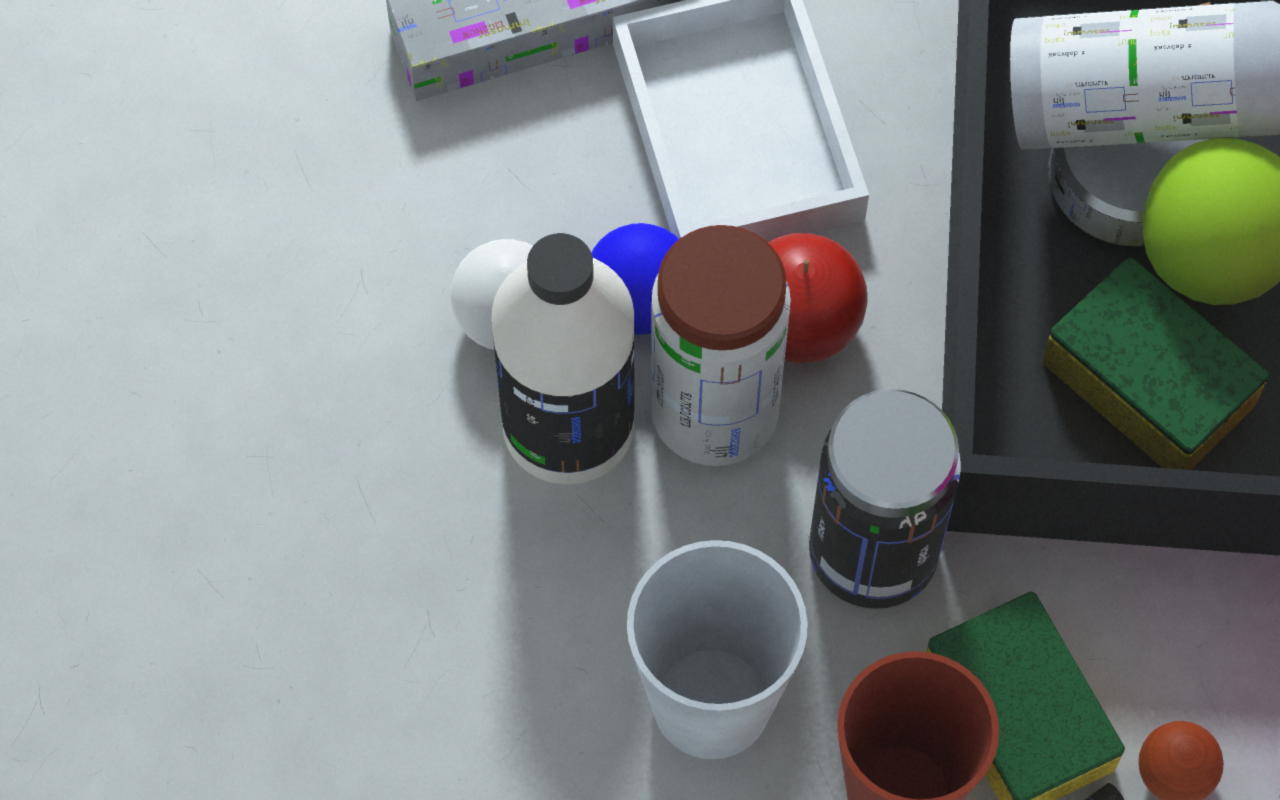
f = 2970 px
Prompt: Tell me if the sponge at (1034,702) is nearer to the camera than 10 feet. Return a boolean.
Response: true

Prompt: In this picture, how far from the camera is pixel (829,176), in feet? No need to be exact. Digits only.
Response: 5

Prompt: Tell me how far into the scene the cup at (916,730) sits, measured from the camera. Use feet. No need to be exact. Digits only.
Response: 5

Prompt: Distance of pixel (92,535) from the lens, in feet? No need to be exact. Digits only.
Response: 5

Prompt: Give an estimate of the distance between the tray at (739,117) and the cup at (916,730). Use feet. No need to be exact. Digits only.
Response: 1

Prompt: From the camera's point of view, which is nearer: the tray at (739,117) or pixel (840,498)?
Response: pixel (840,498)

